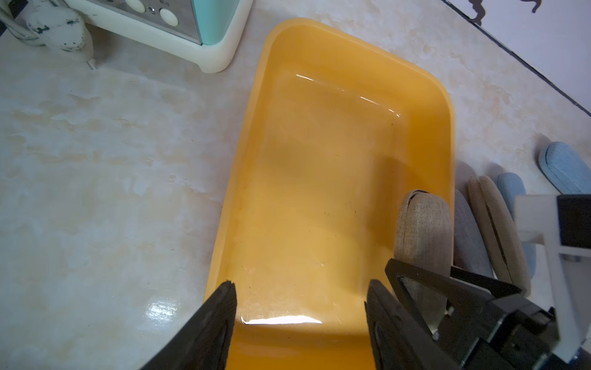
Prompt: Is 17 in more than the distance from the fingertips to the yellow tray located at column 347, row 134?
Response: Yep.

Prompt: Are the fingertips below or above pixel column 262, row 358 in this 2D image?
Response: Above.

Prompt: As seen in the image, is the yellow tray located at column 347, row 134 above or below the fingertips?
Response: Above.

